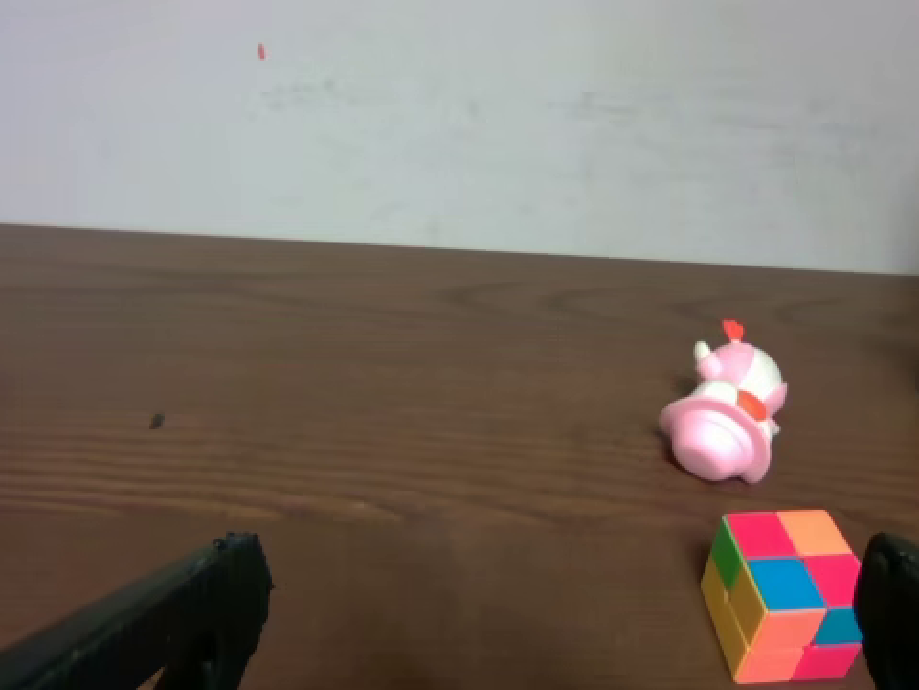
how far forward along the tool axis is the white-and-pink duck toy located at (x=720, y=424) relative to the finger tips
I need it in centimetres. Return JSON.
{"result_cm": 21.6}
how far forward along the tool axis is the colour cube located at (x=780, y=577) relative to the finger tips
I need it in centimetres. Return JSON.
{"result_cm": 10.9}
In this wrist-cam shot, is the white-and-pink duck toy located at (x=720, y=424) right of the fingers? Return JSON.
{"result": true}
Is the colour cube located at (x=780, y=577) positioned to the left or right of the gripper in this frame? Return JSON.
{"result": "right"}
